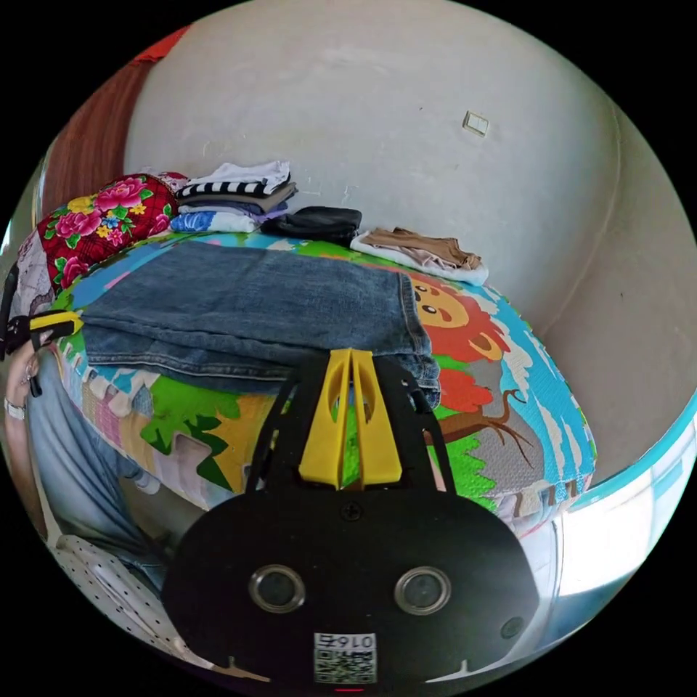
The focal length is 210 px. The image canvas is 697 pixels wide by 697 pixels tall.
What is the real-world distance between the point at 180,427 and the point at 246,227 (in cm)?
83.9

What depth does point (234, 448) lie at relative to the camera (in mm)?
180

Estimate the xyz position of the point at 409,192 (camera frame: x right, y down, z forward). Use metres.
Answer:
(0.304, -0.866, 0.852)

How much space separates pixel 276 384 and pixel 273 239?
695 mm

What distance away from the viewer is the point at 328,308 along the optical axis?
0.31 meters

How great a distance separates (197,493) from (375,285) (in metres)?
0.41

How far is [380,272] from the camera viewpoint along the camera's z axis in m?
0.40

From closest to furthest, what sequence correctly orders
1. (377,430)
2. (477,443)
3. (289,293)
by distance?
1. (377,430)
2. (477,443)
3. (289,293)

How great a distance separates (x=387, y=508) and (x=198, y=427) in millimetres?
229

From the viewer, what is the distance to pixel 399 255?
698 millimetres

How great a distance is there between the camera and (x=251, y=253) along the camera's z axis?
1.368 ft

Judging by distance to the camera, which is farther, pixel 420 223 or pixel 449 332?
pixel 420 223

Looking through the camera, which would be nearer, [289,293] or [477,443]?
[477,443]

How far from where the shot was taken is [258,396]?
0.740 feet

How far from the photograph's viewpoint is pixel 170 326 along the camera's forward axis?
226mm

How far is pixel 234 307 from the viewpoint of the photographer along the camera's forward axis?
28.5cm

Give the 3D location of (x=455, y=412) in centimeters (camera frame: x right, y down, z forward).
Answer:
(14.3, 7.7, 25.5)

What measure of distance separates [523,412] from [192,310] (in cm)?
58.2

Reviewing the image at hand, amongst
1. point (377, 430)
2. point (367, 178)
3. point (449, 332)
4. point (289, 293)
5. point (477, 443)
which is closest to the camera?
point (377, 430)

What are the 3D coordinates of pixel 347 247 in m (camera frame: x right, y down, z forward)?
(-0.016, -0.427, 0.738)

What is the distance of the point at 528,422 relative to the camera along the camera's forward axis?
26.0 centimetres

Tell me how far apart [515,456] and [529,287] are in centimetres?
156.8

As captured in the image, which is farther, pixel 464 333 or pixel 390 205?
pixel 390 205
